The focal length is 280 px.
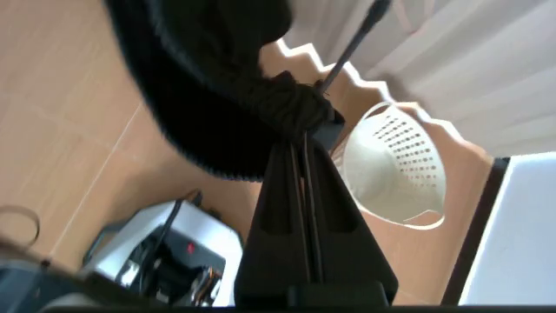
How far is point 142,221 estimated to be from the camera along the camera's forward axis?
0.951 m

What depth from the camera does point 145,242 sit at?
3.200 feet

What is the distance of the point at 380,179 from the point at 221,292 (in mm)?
788

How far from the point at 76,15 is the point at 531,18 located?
1672 mm

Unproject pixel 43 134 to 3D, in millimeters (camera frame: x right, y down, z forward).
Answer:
(-969, -87, 1171)

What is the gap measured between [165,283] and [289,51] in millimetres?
1112

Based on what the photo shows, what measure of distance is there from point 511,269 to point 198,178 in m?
1.256

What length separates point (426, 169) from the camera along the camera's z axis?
1.071 metres

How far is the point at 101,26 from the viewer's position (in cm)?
126.7

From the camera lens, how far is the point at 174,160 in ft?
4.015

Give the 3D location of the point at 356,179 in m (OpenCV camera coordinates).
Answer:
(0.354, 0.104, 1.227)

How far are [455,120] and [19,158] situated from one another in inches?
73.15

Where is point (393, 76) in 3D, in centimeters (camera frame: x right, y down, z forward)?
(51.2, -34.4, 122.1)

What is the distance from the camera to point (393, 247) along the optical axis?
4.064ft

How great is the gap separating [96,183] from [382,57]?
128.9cm

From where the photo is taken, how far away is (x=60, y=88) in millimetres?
1209

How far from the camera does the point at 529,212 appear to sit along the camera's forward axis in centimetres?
105.5

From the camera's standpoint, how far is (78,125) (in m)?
1.195
